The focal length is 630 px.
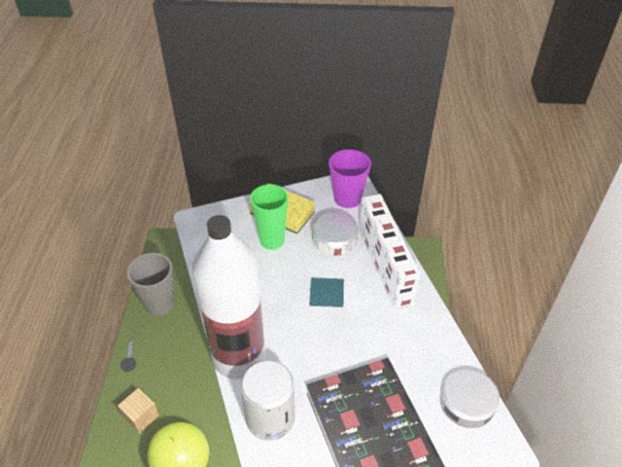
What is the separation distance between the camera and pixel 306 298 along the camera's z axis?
3.617 feet

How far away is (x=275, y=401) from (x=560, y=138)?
2.13 meters

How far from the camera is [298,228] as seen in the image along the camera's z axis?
1.20 meters

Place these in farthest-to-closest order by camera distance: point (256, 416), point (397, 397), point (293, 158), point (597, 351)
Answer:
1. point (293, 158)
2. point (597, 351)
3. point (397, 397)
4. point (256, 416)

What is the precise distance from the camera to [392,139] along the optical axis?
1.44m

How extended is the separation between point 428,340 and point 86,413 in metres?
1.15

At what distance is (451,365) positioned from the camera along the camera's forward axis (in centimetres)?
101.3

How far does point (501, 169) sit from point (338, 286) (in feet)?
5.10

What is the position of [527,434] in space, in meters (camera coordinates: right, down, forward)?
(0.513, 0.476, 1.498)

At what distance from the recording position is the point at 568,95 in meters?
2.71

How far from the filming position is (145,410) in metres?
0.92

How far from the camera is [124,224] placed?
2261 mm

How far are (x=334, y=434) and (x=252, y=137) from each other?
30.09 inches

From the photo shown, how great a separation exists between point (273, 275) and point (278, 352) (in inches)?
6.31

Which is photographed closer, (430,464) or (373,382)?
(430,464)

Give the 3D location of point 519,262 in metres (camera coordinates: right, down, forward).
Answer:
(0.708, 0.097, 2.145)

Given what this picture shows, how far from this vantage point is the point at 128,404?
926mm

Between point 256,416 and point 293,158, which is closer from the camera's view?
point 256,416

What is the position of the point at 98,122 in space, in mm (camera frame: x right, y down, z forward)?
(-895, -469, 2660)

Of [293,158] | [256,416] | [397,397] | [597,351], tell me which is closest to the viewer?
[256,416]

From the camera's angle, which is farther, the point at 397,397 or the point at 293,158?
the point at 293,158

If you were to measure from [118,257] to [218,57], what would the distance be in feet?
3.52

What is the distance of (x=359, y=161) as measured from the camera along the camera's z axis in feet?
4.05
